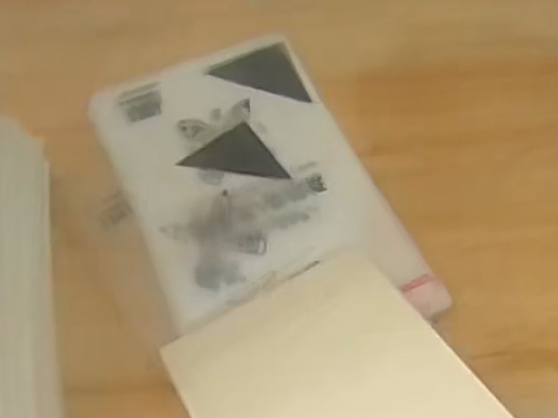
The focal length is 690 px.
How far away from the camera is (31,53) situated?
708 mm

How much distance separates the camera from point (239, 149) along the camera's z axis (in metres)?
0.631

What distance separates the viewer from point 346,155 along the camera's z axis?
624 millimetres

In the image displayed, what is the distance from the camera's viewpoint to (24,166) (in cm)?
53.0

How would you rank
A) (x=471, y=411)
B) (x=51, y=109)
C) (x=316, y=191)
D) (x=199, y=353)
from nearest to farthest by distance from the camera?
(x=471, y=411)
(x=199, y=353)
(x=316, y=191)
(x=51, y=109)

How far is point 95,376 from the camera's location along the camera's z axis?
0.529 metres

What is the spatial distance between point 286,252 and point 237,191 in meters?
0.073

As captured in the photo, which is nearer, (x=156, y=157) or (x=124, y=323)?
(x=124, y=323)

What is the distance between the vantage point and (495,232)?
0.602 metres

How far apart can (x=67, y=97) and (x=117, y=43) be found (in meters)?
0.085

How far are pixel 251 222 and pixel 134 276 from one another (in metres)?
0.109

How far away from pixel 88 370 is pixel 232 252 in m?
0.150

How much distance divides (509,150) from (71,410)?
1.418 feet

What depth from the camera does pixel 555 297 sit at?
57.7 cm

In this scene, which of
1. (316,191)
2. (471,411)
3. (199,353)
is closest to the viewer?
(471,411)

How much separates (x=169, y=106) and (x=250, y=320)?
0.730 feet

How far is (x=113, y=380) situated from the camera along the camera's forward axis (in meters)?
0.531

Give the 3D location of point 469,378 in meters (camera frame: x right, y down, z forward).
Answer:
(0.135, 0.120, 0.493)

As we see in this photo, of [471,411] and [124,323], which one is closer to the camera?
[471,411]

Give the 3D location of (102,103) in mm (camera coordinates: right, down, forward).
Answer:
(-165, -99, 642)

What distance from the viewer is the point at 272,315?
55.8cm

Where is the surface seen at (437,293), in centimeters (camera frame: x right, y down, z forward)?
(12.7, 6.8, 56.1)
